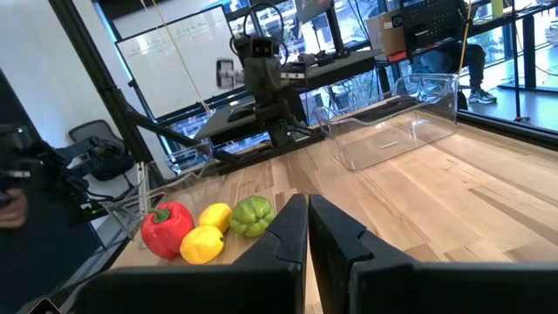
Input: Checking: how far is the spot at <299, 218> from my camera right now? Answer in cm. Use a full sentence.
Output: The distance from the camera to the spot at <299, 218> is 8.2 centimeters.
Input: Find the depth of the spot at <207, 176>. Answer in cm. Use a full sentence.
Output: In this image, the depth of the spot at <207, 176> is roughly 76.2 centimeters.
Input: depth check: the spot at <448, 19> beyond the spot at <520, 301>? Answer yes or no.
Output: Yes
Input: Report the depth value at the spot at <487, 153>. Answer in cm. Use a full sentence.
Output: The photo places the spot at <487, 153> at a depth of 44.7 centimeters.
